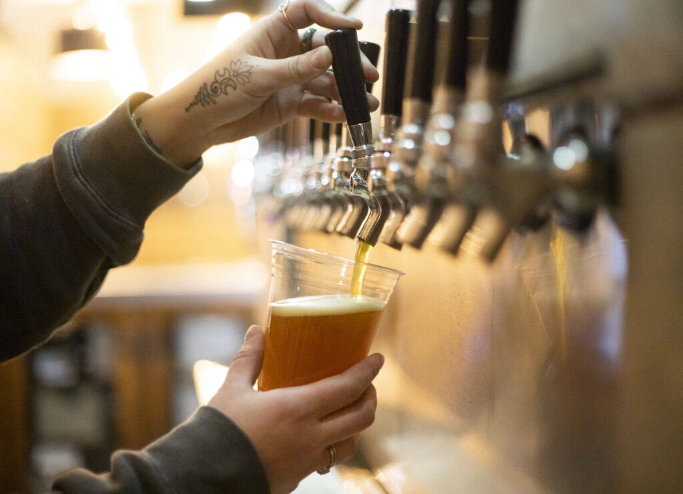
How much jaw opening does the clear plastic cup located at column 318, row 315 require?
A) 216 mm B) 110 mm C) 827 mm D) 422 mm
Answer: B
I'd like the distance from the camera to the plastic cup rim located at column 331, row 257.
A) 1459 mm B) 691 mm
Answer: B
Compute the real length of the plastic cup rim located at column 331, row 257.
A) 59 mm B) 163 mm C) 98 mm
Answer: C
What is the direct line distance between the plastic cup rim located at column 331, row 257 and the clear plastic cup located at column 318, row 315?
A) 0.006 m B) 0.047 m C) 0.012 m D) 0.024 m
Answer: B
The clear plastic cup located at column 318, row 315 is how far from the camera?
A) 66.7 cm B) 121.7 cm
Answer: A
